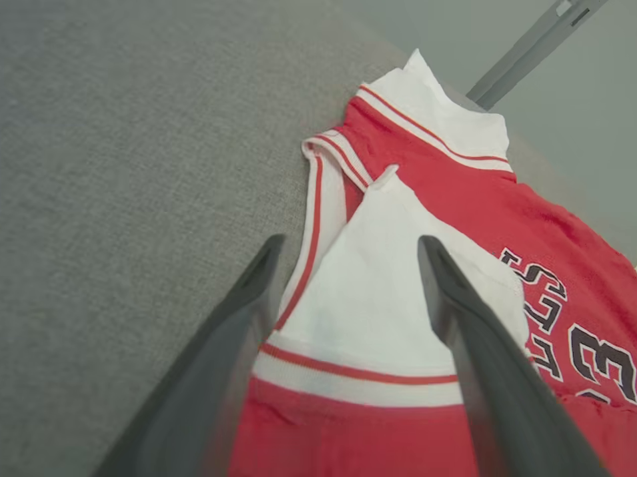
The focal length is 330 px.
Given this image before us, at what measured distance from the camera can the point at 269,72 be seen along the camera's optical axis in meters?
0.21

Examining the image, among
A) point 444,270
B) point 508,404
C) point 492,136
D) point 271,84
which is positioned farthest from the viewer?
point 492,136

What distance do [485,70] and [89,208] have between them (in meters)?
0.73

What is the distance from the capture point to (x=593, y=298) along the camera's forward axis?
9.69 inches

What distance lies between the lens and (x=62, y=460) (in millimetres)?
103

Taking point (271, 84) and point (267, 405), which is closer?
point (267, 405)

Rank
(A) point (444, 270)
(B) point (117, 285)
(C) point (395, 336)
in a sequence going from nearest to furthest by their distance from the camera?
(A) point (444, 270) → (B) point (117, 285) → (C) point (395, 336)

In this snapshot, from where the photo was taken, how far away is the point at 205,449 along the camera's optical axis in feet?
0.20

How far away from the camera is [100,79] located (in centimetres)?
15.7

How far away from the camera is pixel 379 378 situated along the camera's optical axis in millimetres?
147

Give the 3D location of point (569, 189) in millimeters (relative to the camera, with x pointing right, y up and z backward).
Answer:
(294, 57, -355)

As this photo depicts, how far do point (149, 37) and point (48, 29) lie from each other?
0.05 metres

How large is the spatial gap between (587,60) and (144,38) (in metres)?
0.74

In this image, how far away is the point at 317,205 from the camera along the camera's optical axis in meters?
0.18

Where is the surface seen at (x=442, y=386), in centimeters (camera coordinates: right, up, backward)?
(6.0, -7.2, -15.5)

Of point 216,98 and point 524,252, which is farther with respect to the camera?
point 524,252

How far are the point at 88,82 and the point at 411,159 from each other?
0.19 meters

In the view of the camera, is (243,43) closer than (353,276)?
No

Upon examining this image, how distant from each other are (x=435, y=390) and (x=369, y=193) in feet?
0.36

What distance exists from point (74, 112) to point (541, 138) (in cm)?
83.8

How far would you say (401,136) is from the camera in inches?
8.87

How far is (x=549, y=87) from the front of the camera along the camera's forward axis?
1.982ft

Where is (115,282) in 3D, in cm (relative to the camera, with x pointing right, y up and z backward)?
(-7.5, -1.6, -12.6)
